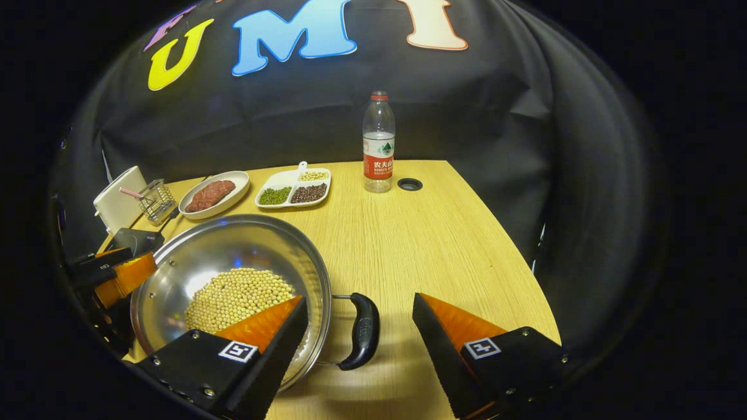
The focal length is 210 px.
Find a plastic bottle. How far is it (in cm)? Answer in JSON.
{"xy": [379, 120], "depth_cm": 33.6}
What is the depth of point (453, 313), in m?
0.10
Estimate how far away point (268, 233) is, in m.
0.25
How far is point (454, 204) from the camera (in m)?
0.37
